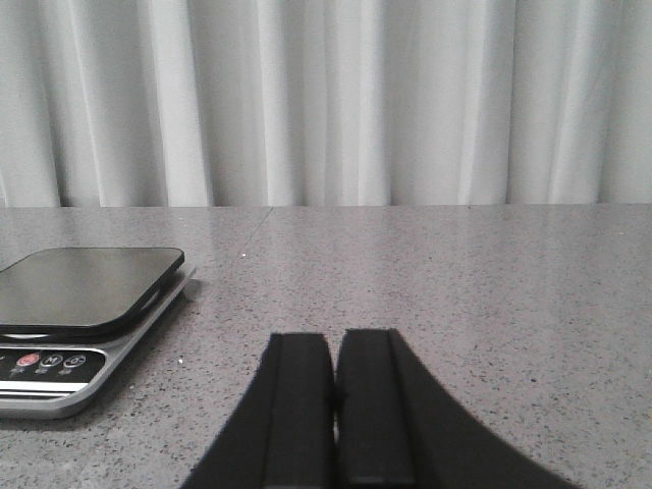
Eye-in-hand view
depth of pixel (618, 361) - 32.8 centimeters
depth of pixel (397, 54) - 66.6 centimeters
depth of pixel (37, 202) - 76.0 centimeters
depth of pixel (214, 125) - 72.1 centimeters
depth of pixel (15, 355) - 30.9 centimeters
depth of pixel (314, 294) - 43.6 centimeters
